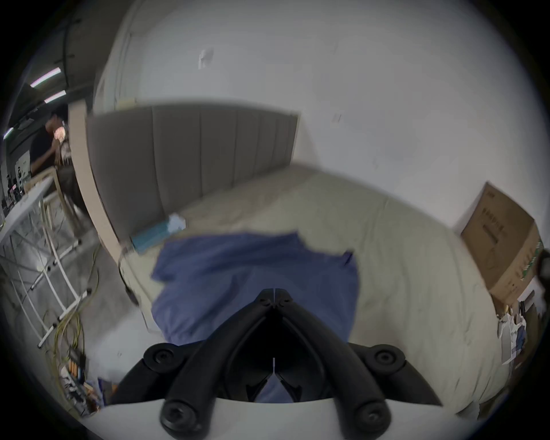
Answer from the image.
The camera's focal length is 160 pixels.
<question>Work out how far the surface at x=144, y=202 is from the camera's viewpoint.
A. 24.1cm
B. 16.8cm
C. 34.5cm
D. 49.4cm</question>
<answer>C</answer>
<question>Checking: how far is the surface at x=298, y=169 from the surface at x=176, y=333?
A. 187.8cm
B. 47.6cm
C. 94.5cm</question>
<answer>C</answer>
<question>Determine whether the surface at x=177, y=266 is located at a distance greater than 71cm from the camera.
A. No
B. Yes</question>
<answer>A</answer>
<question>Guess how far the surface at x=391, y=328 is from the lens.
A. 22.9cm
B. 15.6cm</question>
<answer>A</answer>
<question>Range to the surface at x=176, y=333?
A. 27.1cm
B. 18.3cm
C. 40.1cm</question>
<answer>B</answer>
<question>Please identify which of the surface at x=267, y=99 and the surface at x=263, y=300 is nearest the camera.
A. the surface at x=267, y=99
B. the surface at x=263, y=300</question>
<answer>B</answer>
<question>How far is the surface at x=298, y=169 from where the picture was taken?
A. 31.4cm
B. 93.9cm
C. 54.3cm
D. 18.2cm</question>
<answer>B</answer>
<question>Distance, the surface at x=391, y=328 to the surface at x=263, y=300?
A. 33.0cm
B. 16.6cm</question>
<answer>A</answer>
